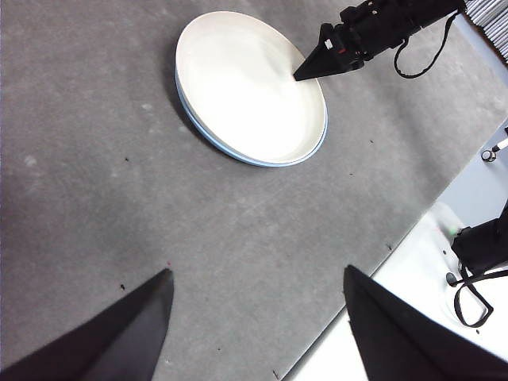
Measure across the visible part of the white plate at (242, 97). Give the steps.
True size ~ 20.7 cm
Edges: (185, 27), (312, 153)
Size in pixels = sqrt((312 - 185)**2 + (153 - 27)**2) = 179 px
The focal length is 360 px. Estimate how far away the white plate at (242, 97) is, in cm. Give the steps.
Depth = focal length * true size / size in pixels = 360 * 20.7 / 179 = 41.6 cm
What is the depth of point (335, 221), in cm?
44.0
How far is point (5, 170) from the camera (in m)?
0.300
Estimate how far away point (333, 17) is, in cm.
62.5
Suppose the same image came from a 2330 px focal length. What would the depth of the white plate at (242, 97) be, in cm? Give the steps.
Depth = focal length * true size / size in pixels = 2330 * 20.7 / 179 = 269.4 cm
